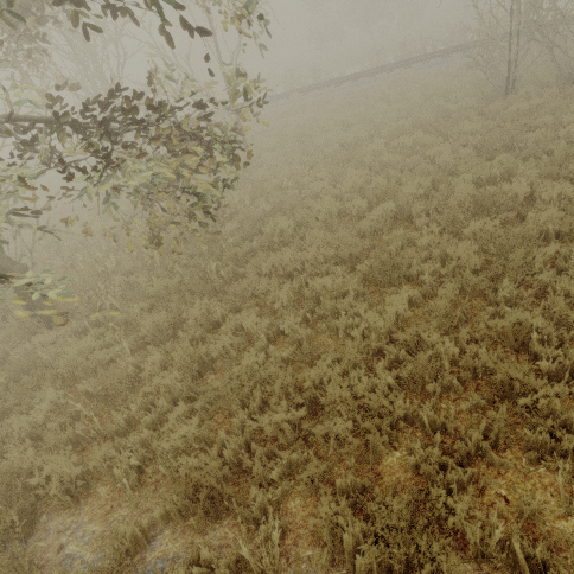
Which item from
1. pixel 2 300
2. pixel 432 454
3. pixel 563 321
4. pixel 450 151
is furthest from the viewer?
pixel 450 151

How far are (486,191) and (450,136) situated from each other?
5.52 m

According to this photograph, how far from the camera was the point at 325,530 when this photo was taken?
322cm

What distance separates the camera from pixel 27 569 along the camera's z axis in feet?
12.2

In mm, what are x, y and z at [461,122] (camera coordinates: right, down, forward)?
(5548, -5152, 11948)

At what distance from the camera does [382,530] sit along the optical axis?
125 inches

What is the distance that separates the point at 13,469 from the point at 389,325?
209 inches

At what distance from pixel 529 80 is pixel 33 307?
17.2m

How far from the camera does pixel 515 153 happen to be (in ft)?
29.7

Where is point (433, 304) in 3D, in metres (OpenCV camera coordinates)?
(2.16, 0.26, 5.43)

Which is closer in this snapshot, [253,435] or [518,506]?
[518,506]

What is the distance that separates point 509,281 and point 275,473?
434cm

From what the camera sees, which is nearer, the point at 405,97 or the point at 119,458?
the point at 119,458

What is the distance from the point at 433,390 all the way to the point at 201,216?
4.82m

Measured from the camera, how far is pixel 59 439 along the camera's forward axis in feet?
17.5

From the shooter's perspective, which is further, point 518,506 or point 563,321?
point 563,321

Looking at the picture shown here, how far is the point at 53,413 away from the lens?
598 centimetres

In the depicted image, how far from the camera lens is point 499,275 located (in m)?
5.56

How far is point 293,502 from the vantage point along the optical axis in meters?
3.87

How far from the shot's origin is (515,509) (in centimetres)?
319

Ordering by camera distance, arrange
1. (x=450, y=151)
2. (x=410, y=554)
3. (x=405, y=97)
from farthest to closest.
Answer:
(x=405, y=97), (x=450, y=151), (x=410, y=554)

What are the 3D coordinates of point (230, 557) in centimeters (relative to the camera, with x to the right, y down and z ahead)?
(-53, 260, 352)
